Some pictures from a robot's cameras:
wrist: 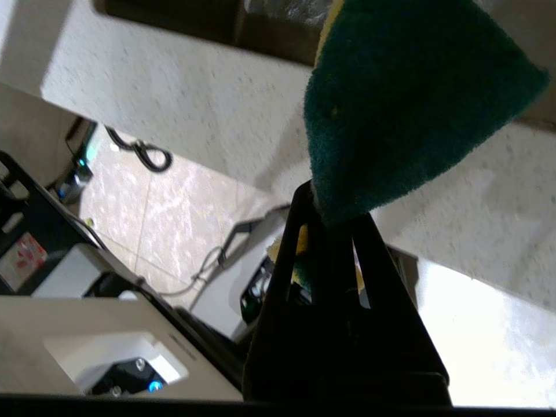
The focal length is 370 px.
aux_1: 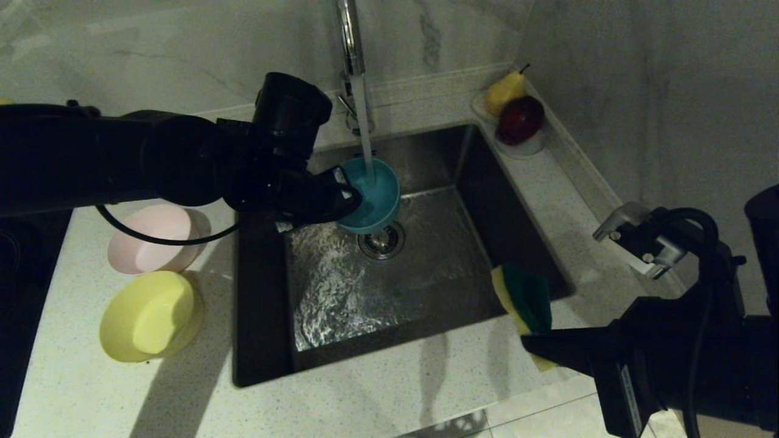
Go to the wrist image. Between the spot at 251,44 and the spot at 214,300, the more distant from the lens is the spot at 214,300.
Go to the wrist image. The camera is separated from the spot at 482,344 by 105.3cm.
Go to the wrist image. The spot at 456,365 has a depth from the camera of 109.1cm.
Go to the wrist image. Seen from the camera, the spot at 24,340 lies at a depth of 23.4cm.
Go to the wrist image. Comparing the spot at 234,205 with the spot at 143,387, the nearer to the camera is the spot at 143,387.
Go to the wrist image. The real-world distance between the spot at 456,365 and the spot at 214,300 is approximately 75.5cm.
